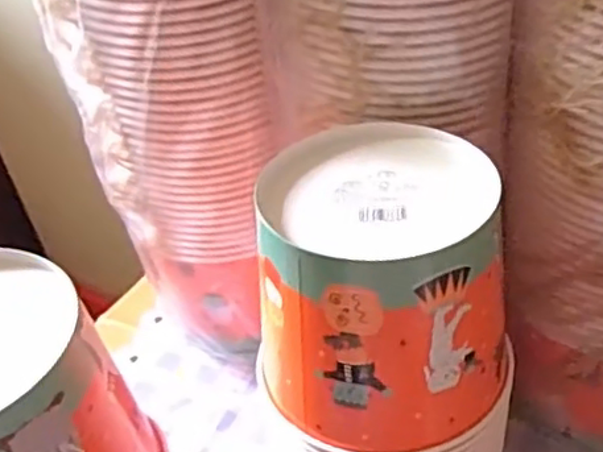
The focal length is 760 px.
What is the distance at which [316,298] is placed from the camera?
1.262 ft

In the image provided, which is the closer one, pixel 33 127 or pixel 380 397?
pixel 380 397

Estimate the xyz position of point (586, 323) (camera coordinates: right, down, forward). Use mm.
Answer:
(193, 66, 492)

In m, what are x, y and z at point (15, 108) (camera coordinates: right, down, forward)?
(-0.419, -0.169, 1.185)

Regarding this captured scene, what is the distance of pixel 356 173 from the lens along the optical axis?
442 millimetres

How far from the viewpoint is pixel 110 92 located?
572mm

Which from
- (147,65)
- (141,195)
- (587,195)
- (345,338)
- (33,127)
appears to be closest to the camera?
(345,338)

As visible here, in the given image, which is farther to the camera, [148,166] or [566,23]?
[148,166]

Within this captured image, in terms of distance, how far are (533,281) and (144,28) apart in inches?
12.25

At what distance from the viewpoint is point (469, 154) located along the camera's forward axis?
17.16 inches

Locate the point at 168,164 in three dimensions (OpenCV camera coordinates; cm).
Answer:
(-9.7, -4.4, 57.9)

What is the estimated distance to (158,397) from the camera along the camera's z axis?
2.295 ft

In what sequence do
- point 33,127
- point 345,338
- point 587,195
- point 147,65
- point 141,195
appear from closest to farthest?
point 345,338, point 587,195, point 147,65, point 141,195, point 33,127

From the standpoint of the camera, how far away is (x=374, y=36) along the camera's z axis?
1.464 feet

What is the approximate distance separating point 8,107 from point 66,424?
2.972ft

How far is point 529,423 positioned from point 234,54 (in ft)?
1.263

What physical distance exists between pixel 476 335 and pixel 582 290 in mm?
118

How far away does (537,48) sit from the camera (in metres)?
0.434

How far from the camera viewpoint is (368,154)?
455 mm

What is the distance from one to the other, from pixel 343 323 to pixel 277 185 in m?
0.092

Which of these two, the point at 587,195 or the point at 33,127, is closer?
the point at 587,195

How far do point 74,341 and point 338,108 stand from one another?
21.8cm

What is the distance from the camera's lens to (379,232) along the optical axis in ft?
1.297
